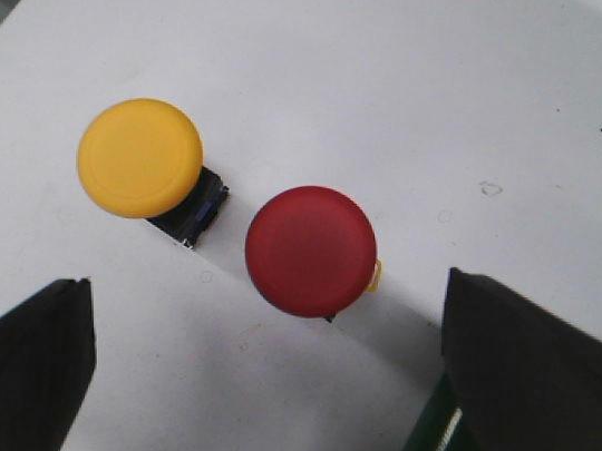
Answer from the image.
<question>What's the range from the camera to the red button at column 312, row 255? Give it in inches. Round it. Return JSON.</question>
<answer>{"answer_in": 6}</answer>
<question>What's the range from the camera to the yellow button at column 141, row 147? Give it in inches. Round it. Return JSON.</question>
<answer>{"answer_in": 7}</answer>
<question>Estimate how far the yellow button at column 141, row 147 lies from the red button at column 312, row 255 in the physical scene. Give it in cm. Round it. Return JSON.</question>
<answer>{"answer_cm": 6}</answer>
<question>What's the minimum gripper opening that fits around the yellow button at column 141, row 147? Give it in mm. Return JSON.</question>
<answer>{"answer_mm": 38}</answer>
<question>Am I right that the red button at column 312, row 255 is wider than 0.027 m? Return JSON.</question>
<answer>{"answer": true}</answer>
